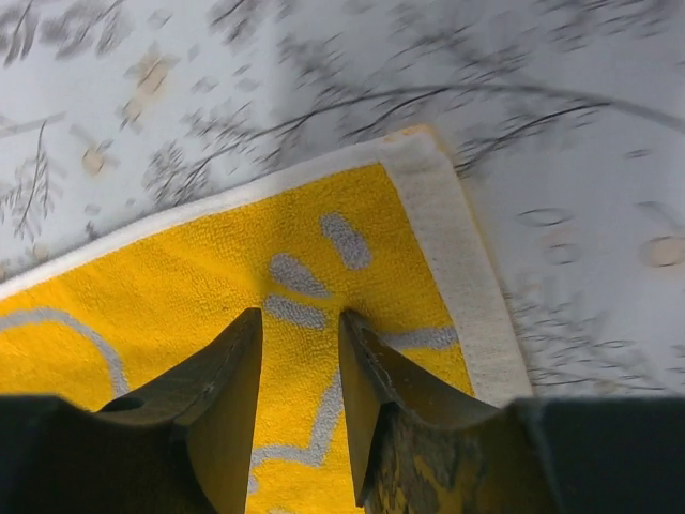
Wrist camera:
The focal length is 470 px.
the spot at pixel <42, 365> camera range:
20.6 centimeters
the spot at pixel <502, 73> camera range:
11.6 centimeters
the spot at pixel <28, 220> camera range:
17.9 centimeters
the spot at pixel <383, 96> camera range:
12.5 centimeters
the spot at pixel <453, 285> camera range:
13.7 centimeters
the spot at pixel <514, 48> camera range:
11.3 centimeters
